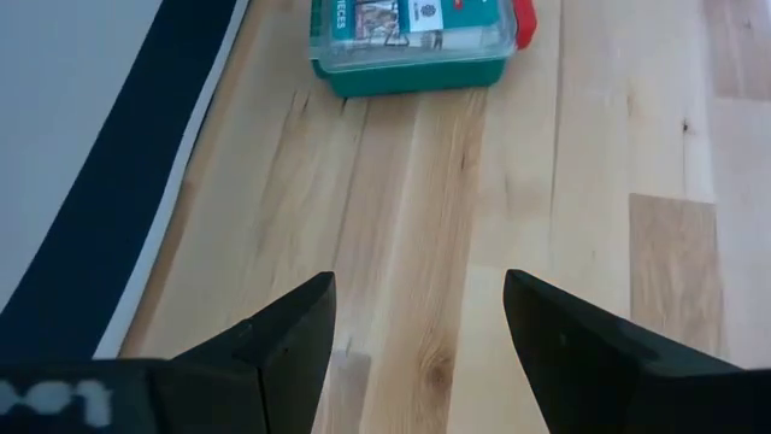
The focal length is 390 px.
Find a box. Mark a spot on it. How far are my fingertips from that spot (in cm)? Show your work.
Where the fingertips would meet: pixel (424, 289), depth: about 11.0 cm
Box: pixel (416, 42), depth: about 22.7 cm
Ahead = object depth - fingertip depth = 22.7 - 11.0 = 11.7 cm
Right of the fingertips: about 0.6 cm
Down from the fingertips: about -12.3 cm
Distance = sqrt(ahead^2 + right^2 + down^2) = sqrt(11.7^2 + 0.6^2 + (-12.3)^2) = 17.0 cm
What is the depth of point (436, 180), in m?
0.240
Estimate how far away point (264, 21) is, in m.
0.298
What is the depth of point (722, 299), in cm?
20.2
